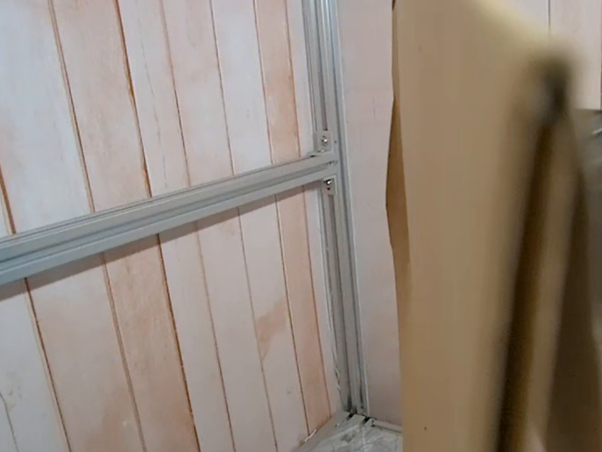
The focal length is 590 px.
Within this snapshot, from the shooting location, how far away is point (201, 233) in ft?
2.48

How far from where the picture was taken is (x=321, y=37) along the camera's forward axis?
84.3cm

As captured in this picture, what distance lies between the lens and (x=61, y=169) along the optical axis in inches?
25.12

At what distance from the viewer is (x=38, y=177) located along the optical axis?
624 mm

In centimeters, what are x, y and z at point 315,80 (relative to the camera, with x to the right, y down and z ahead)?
(2.9, -19.4, 86.0)

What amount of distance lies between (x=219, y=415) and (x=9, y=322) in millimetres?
275

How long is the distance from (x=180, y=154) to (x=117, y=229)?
11.5 cm

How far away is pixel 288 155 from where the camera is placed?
851 mm

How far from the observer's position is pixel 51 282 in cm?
63.5

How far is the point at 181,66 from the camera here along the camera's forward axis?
0.72 m

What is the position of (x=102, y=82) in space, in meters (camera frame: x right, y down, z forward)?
(-0.186, -0.135, 0.659)

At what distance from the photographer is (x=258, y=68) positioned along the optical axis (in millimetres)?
797

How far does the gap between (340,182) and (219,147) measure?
19.8 centimetres

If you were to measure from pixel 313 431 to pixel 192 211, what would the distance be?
0.39 m

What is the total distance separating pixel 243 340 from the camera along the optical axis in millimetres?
814

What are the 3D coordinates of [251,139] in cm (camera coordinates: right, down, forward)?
(-5.3, -10.5, 80.2)
